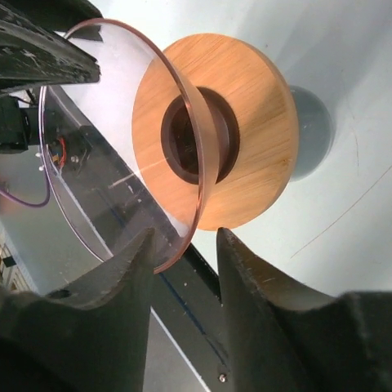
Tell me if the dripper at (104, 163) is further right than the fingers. no
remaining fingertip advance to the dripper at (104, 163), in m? 0.063
